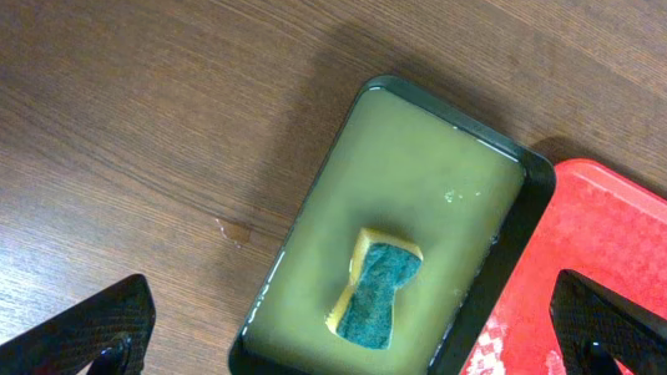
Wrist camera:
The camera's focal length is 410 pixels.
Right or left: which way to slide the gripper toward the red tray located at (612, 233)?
Right.
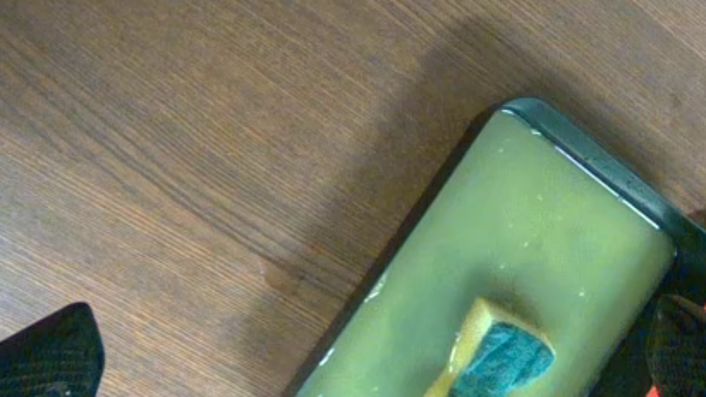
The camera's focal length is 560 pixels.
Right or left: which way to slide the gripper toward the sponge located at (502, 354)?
Right.
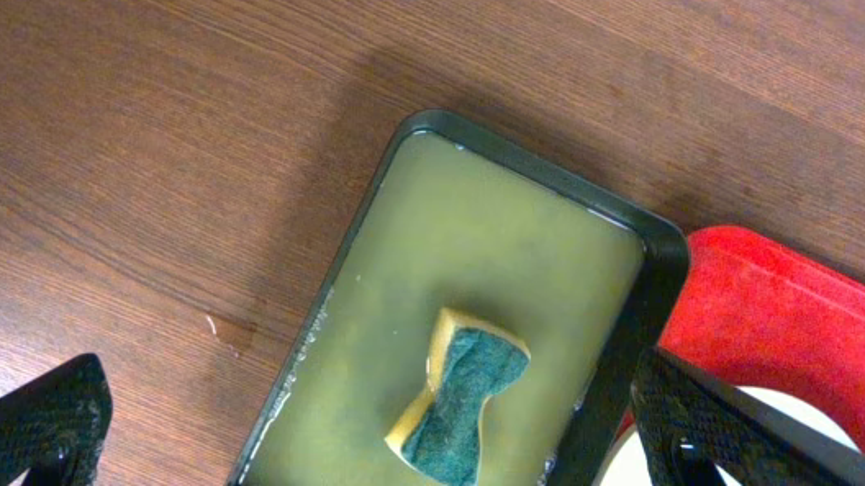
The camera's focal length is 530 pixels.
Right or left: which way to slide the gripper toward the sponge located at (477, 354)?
Right.
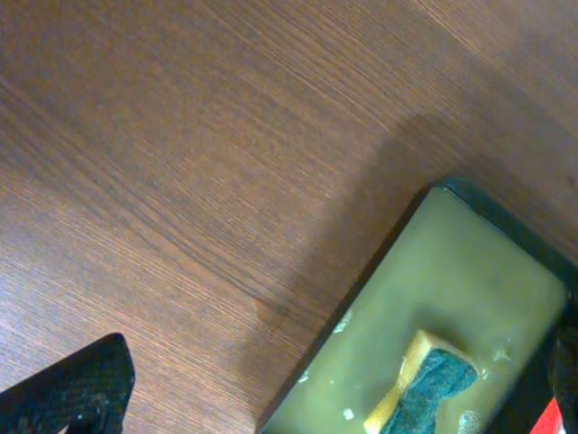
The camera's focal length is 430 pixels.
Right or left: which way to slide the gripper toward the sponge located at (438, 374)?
Right.
